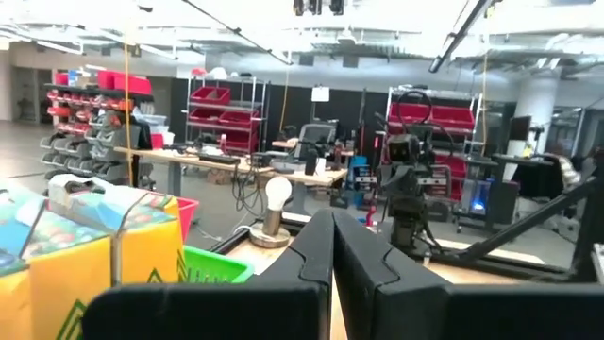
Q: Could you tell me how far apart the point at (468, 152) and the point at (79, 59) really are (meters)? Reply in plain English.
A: The direct distance between the point at (468, 152) and the point at (79, 59) works out to 6.26 meters.
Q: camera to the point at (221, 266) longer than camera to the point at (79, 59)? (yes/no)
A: no
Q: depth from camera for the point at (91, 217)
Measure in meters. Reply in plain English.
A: From the lens, the point at (91, 217) is about 0.12 meters away.
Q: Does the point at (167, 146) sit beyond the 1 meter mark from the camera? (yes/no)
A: yes
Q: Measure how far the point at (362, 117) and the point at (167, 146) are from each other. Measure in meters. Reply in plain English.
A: As the crow flies, the point at (362, 117) to the point at (167, 146) is 3.03 meters.
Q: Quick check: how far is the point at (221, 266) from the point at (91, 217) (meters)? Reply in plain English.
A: The point at (221, 266) and the point at (91, 217) are 0.09 meters apart.
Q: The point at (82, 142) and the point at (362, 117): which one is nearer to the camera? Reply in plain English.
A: Of the point at (82, 142) and the point at (362, 117), the one in front from the camera's view is the point at (82, 142).
